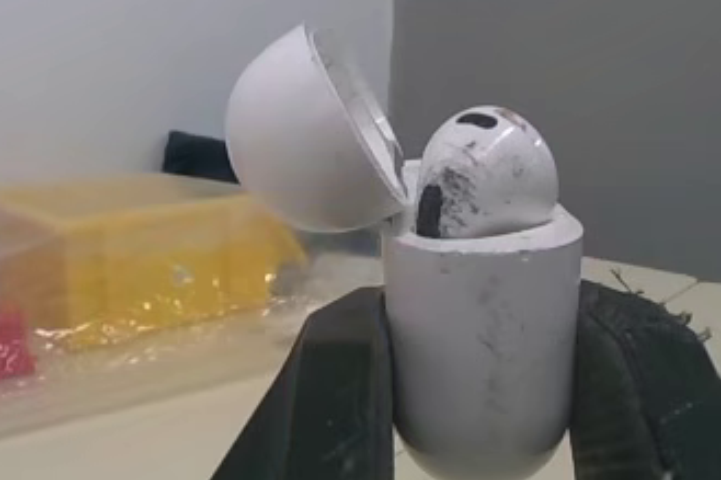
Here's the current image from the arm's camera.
If a pointer landed on the lid when it was meant for the seated bud, which direction would correct it, right or left? right
An arrow drawn on the photo from the lid to the seated bud points which way horizontally, right or left? right
